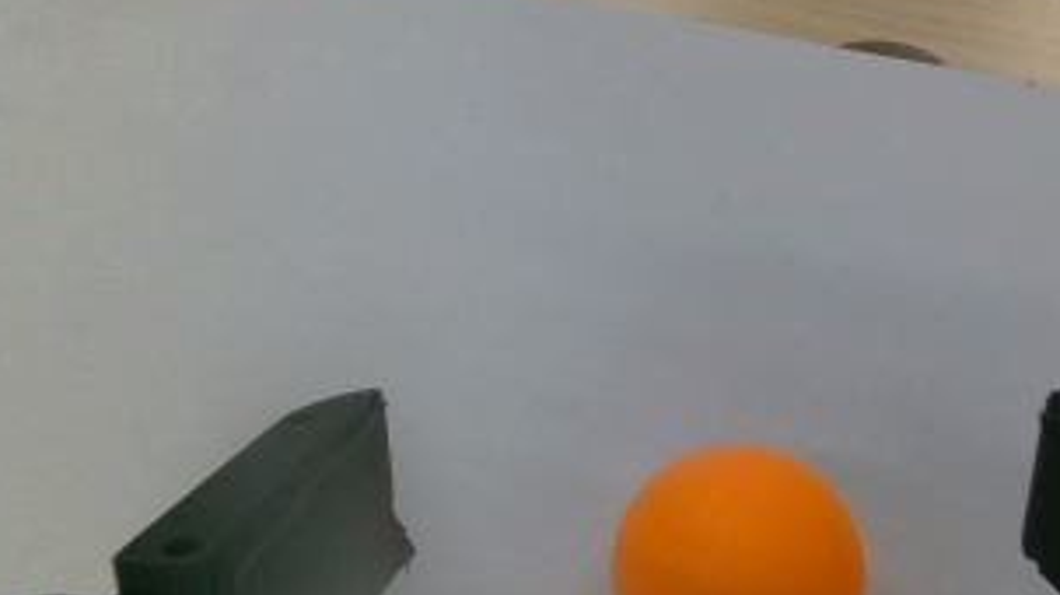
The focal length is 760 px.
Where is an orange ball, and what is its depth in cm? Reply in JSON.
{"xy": [739, 568], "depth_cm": 10.6}
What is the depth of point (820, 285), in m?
0.179
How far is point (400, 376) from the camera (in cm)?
17.3
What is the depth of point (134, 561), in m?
0.061
